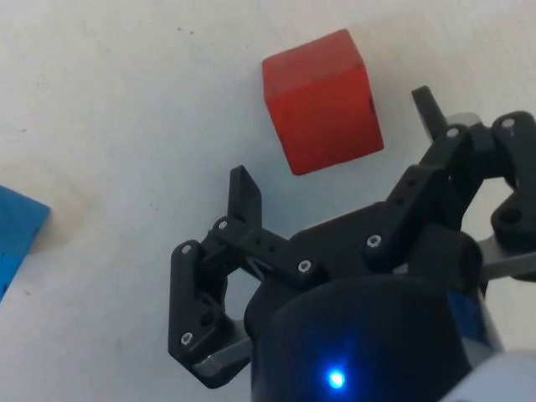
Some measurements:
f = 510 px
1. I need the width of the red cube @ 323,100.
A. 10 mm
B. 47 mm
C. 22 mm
B
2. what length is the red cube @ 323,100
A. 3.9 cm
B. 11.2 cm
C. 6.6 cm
C
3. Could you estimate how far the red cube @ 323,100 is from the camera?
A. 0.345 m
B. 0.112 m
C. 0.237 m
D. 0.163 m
C
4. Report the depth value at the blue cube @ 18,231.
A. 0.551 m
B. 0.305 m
B
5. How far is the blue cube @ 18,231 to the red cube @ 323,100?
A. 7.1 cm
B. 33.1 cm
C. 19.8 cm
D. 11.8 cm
C
